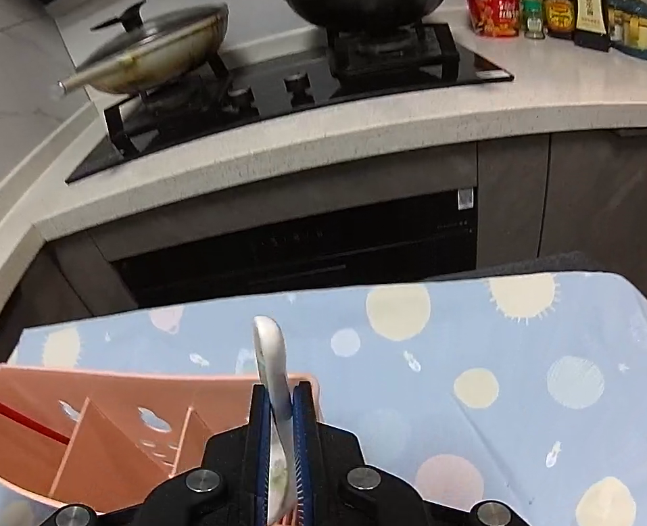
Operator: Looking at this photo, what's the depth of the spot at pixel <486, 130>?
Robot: 500 millimetres
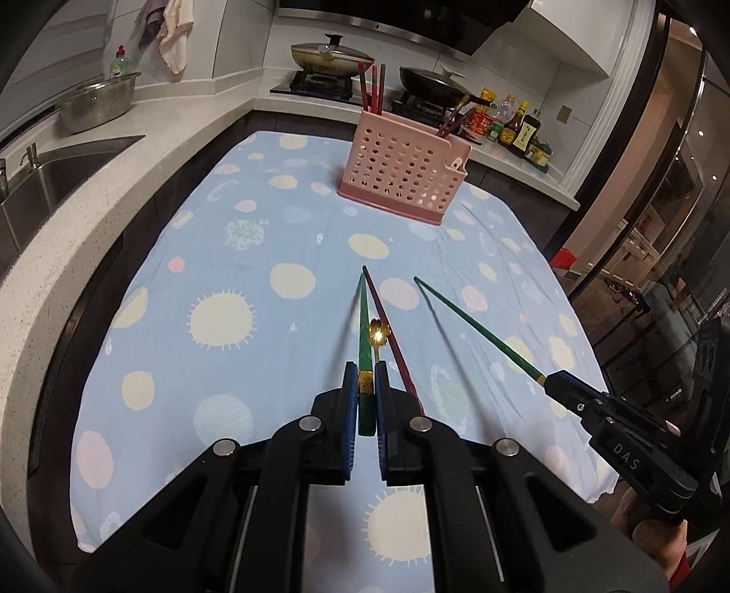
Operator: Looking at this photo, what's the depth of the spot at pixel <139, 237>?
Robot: 284 millimetres
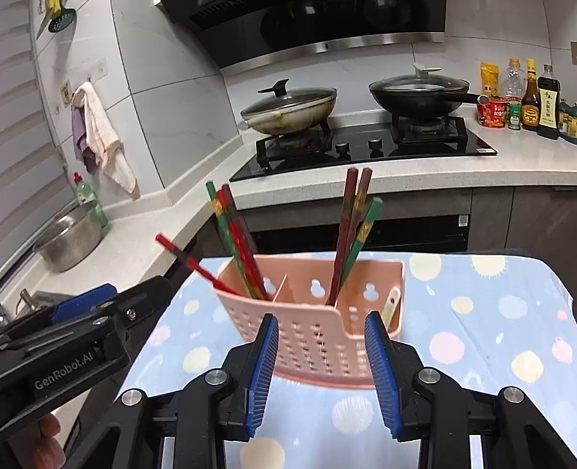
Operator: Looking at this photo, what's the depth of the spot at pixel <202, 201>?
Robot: 765 millimetres
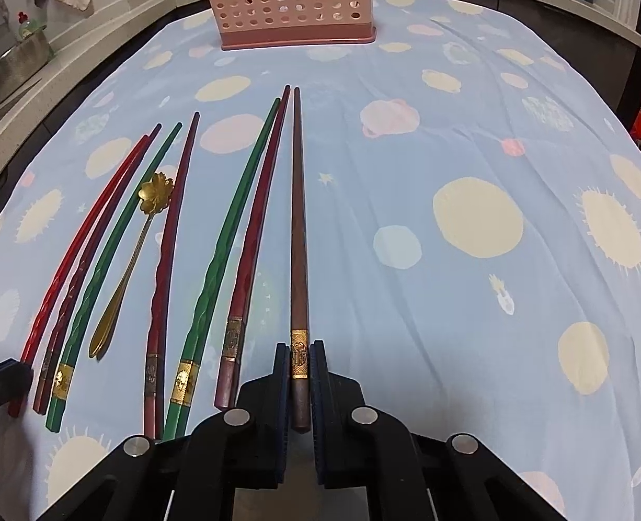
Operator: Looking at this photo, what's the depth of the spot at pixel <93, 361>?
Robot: 131 millimetres
